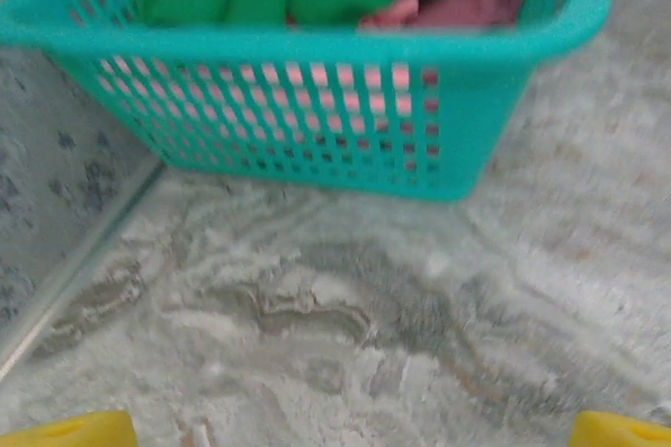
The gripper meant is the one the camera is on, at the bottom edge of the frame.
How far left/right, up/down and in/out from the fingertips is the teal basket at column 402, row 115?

2 cm right, 5 cm up and 12 cm forward

